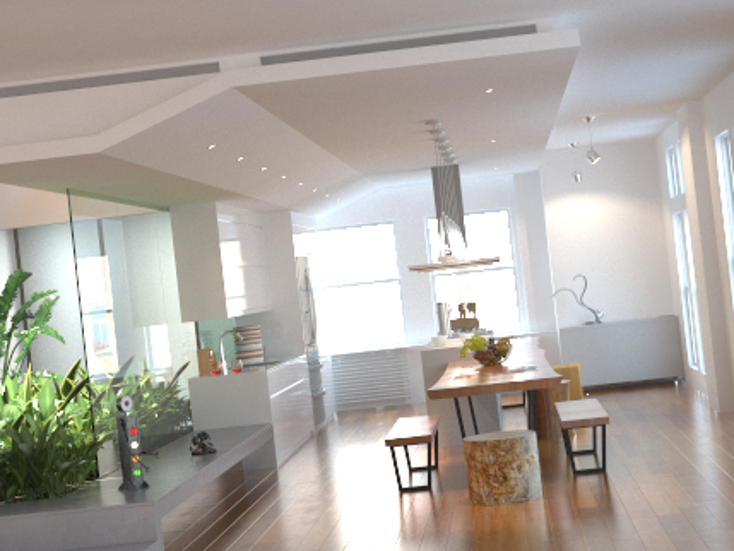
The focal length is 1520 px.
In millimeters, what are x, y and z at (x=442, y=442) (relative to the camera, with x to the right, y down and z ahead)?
(639, 1411, 12829)

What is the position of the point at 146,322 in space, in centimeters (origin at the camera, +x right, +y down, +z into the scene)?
(-168, 36, 1160)

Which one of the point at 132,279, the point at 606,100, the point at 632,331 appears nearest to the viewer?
the point at 132,279

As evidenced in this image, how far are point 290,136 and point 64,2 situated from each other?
427cm

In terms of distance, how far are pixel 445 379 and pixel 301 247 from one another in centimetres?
526

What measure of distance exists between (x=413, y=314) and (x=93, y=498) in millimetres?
9166

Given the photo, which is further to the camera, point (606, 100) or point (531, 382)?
point (606, 100)

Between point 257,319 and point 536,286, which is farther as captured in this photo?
point 536,286

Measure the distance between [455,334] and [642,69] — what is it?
5001 mm

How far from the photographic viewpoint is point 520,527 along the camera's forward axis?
8396 mm

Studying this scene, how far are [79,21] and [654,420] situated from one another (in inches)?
307

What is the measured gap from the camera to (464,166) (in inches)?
610

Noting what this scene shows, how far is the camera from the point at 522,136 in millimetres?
12607

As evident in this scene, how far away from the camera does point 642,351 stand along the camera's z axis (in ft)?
54.2

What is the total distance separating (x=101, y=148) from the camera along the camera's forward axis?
7924 millimetres

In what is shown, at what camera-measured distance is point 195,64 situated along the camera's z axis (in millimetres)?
8021

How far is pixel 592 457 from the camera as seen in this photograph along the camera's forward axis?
11.0m

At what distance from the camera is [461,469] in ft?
36.7

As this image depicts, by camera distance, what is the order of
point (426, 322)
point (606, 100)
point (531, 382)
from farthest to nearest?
point (426, 322)
point (606, 100)
point (531, 382)

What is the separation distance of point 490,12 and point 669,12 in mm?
1177

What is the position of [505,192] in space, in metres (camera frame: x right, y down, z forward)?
(1.62, -0.97, 17.62)

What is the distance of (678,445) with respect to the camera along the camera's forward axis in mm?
11172

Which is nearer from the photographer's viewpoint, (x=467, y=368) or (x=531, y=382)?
(x=531, y=382)
